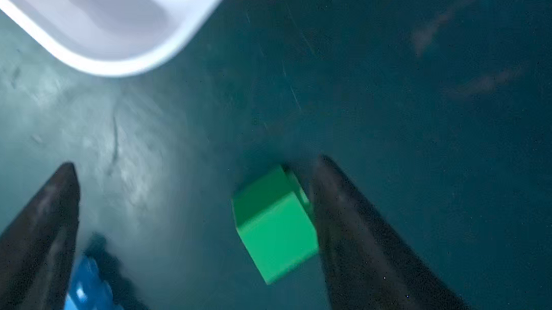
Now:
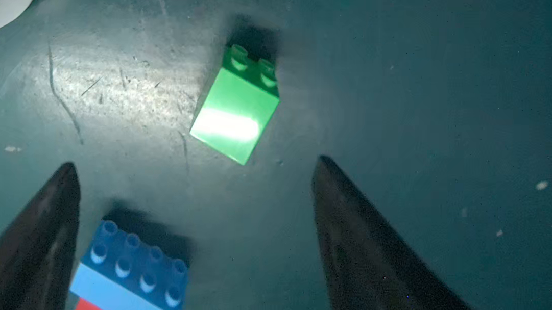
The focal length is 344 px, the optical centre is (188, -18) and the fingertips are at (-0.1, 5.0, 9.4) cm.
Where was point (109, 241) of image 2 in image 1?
[92, 283]
